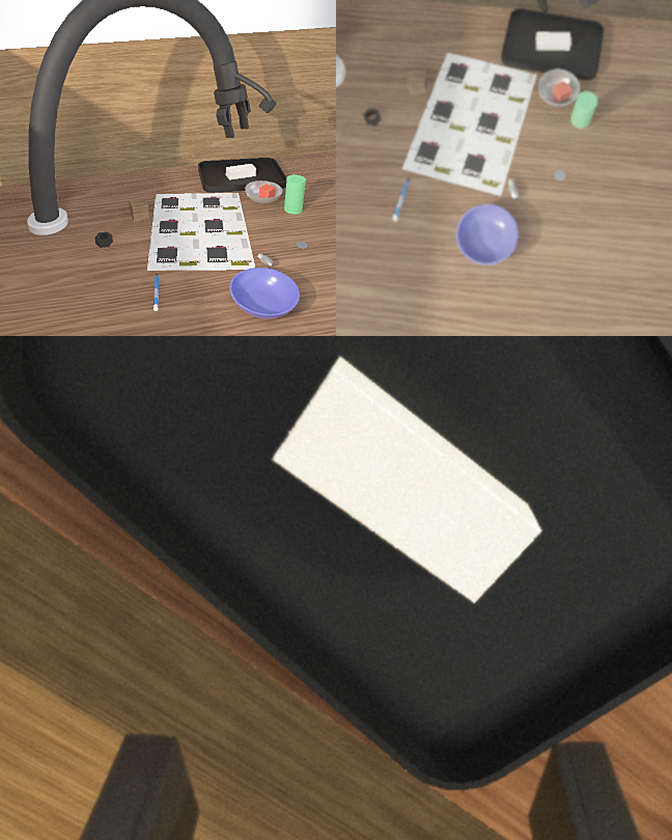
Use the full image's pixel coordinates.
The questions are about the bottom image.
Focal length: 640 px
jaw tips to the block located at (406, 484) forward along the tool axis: 10 cm
